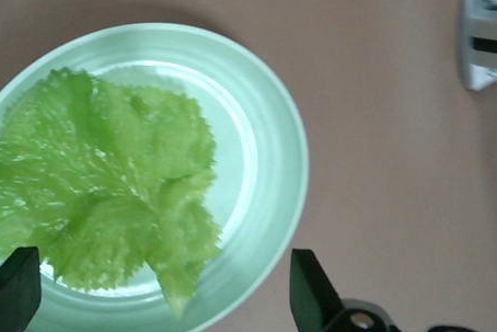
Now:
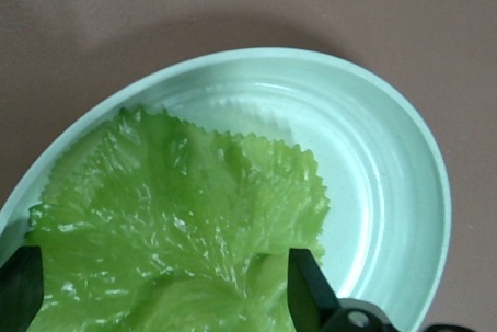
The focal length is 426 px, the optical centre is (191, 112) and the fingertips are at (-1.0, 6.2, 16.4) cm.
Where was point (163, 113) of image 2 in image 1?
[84, 73]
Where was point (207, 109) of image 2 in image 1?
[117, 69]
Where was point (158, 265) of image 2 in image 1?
[87, 185]
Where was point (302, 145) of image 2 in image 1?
[192, 96]
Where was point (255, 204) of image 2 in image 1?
[156, 138]
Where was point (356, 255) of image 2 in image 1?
[243, 181]
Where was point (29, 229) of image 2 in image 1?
out of view
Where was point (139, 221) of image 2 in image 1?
[67, 148]
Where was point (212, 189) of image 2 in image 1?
[124, 129]
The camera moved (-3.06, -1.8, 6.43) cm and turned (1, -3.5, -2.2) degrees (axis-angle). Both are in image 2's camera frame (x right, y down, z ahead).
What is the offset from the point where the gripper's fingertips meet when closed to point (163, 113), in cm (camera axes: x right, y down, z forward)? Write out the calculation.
Match in image 1: (84, 73)
Lens distortion: small
Corrected for the turn = (84, 73) rotated by (-1, 3.5, 2.2) degrees = (113, 77)
Parallax in x = 113 - 163 = -50 px
Pixels from centre = 113 - 191 = -78 px
Depth = (focal length · move right - pixels from centre · move ahead) / parallax = (426 · (-3.06) - (-78) · 6.43) / (-50) = (-1303.56 - (-501.54)) / (-50) = -802.02 / (-50) = 16.0 cm
Right of the camera = (x - centre x) · depth / focal length = (163 - 191) · 16.0 / 426 = -1.1 cm
Down from the camera = (y - centre y) · depth / focal length = (113 - 112) · 16.0 / 426 = 0.0 cm
Offset = (right, down, depth) - fingertips = (-1.1, 0.0, 16.0) - (-1.0, 6.2, 16.4) = (-0.1, -6.2, -0.4) cm
Would the fingertips close on that exact spot? no
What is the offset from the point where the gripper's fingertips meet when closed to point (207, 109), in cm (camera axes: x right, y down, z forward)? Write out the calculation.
Match in image 1: (117, 69)
Lens distortion: small
Corrected for the turn = (117, 69) rotated by (-1, 3.5, 2.2) degrees = (145, 75)
Parallax in x = 145 - 207 = -62 px
Pixels from centre = 145 - 191 = -46 px
Depth = (focal length · move right - pixels from centre · move ahead) / parallax = (426 · (-3.06) - (-46) · 6.43) / (-62) = (-1303.56 - (-295.78)) / (-62) = -1007.78 / (-62) = 16.3 cm
Right of the camera = (x - centre x) · depth / focal length = (207 - 191) · 16.3 / 426 = 0.6 cm
Down from the camera = (y - centre y) · depth / focal length = (109 - 112) · 16.3 / 426 = -0.1 cm
Offset = (right, down, depth) - fingertips = (0.6, -0.1, 16.3) - (-1.0, 6.2, 16.4) = (1.6, -6.3, -0.1) cm
Would the fingertips close on that exact spot? no
